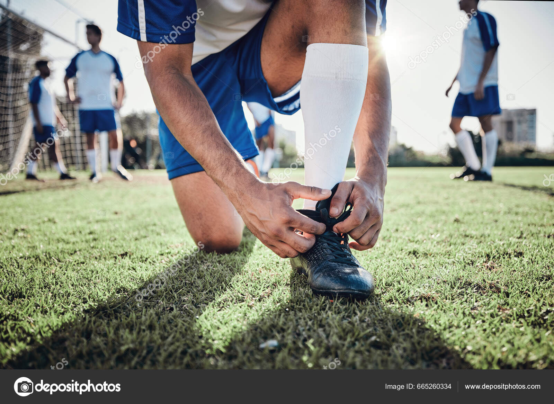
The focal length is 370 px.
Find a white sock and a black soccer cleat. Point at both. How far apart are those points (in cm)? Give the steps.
White sock: pixel (330, 109), depth ~ 79.2 cm
Black soccer cleat: pixel (332, 259), depth ~ 72.9 cm
Difference in the image plane ~ 31.4 cm
Depth difference = 79.2 - 72.9 = 6.3 cm
Total distance = sqrt(difference in the image plane**2 + depth difference**2) = sqrt(31.4**2 + 6.3**2) = 32.0 cm
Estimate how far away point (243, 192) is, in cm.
65.8
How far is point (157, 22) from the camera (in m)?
0.737
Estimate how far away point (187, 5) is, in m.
0.750
